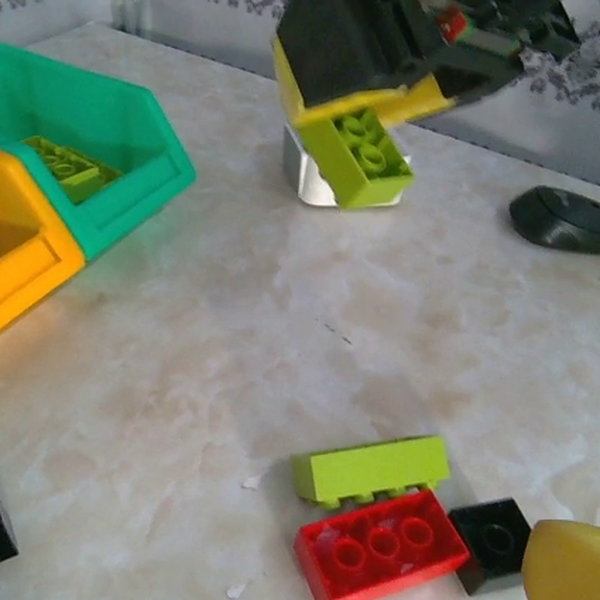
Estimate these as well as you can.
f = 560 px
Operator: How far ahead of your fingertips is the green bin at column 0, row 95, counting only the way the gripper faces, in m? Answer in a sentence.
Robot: The remaining forward travel before the fingers are even with the green bin at column 0, row 95 is 0.389 meters.
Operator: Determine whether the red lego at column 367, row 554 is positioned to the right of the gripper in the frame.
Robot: yep
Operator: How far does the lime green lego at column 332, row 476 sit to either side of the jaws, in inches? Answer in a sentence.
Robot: The left-right offset of the lime green lego at column 332, row 476 with respect to the end effector is 1.4 inches right.
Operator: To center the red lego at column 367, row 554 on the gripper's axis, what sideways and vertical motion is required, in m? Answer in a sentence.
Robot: Aligning the claw with the red lego at column 367, row 554 in the gripper's own frame takes 0.049 meters right and 0.104 meters down.
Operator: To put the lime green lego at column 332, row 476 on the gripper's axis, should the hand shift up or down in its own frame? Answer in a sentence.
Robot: In the gripper's frame, pointing straight at the lime green lego at column 332, row 476 requires the gripper to move down.
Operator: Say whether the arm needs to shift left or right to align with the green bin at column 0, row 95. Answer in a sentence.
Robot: Relative to my fingers, the green bin at column 0, row 95 is on my left.
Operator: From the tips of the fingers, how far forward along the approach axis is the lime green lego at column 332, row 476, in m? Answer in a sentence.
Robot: The along-axis distance from the fingertips to the lime green lego at column 332, row 476 works out to 0.119 meters.
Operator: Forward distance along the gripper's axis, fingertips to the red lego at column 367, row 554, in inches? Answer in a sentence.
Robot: The approach depth from the fingertips to the red lego at column 367, row 554 is about 3.8 inches.
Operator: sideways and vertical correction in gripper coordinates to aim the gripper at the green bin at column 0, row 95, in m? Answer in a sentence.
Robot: The sideways and vertical offset from the gripper's axis to the green bin at column 0, row 95 is 0.188 meters left and 0.058 meters up.
